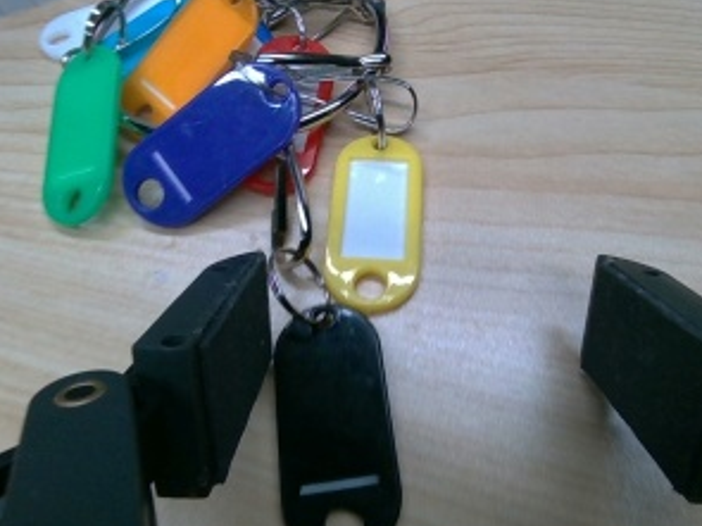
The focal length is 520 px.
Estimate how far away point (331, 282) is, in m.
0.114
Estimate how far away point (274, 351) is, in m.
0.105
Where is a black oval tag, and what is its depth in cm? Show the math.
Pixel: (336, 434)
Edge pixels: (279, 434), (391, 429)
Span in the image = sqrt((391 - 279)^2 + (434 - 429)^2) = 112 px
Real span ≈ 2.1 cm
Distance from the camera = focal length * real span / span in the image = 520 * 2.1 / 112 = 9.8 cm
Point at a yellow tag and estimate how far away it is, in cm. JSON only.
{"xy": [374, 222], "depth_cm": 12.0}
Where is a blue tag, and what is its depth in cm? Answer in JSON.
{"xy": [212, 141], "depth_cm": 11.8}
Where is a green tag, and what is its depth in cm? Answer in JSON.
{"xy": [82, 132], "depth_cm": 12.5}
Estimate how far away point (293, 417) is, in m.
0.099
